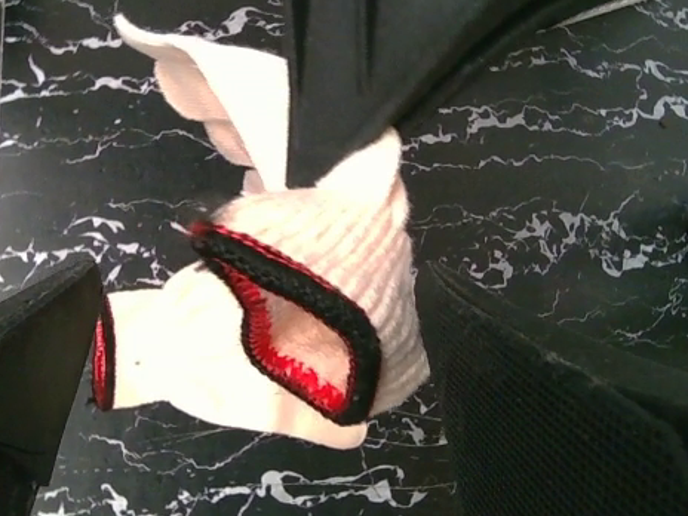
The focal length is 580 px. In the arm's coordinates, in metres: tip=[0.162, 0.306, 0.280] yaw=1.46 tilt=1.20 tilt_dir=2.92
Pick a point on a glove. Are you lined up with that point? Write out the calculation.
Glove: at (285, 334)
Going straight down, the gripper lands at: (258, 272)
Offset right in the picture ≈ 0.002 m
Offset up in the picture ≈ -0.017 m
Picture right, in the arm's axes = (cos(yaw), sin(yaw)) = (cos(1.46), sin(1.46)) = (0.111, 0.994)
Picture up, in the arm's axes = (-sin(yaw), cos(yaw)) = (-0.994, 0.111)
Move = offset right × picture right + offset up × picture up = 0.002 × (0.111, 0.994) + (-0.017) × (-0.994, 0.111) = (0.017, 0.000) m
Goal = tip + move = (0.162, 0.306) + (0.017, 0.000) = (0.179, 0.306) m
Length of the move = √(0.017² + 0.000²) = 0.017 m
Lined up (within 0.02 m)? 0.017 < 0.02, so yes
